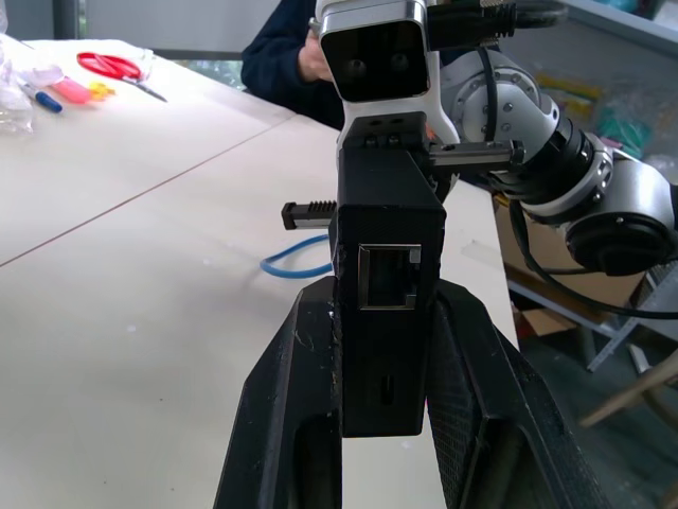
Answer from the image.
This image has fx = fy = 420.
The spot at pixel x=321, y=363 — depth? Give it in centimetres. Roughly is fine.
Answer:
6 cm.
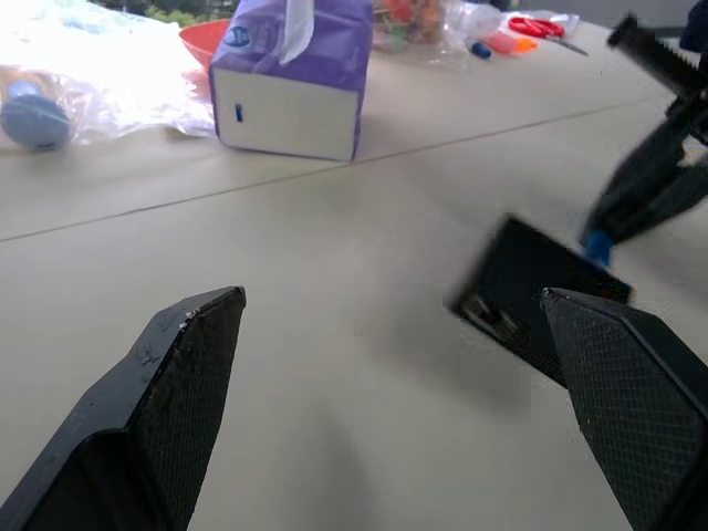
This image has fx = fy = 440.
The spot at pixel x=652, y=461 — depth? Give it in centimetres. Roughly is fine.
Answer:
6 cm.
